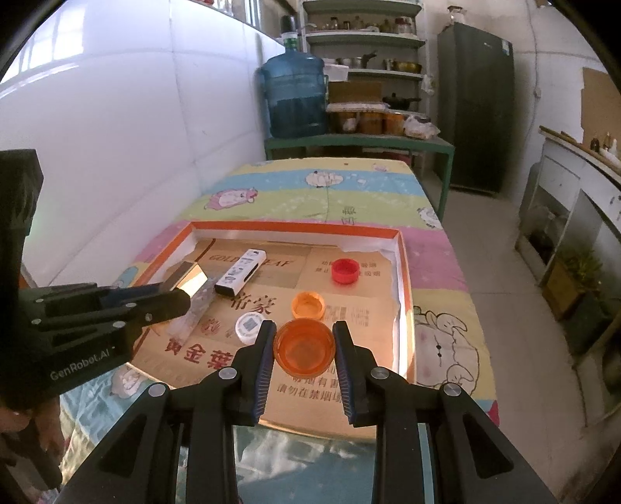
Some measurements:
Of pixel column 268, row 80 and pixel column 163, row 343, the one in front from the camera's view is pixel column 163, row 343.
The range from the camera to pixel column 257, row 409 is seventy millimetres.
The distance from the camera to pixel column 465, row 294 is two hundred twenty-three millimetres.
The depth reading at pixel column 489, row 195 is one thousand five hundred ninety-eight millimetres.
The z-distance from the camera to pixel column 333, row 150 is one thousand four hundred forty millimetres.
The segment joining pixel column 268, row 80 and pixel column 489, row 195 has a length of one thousand nine hundred sixty-seven millimetres.
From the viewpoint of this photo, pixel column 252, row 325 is two hundred two millimetres away.
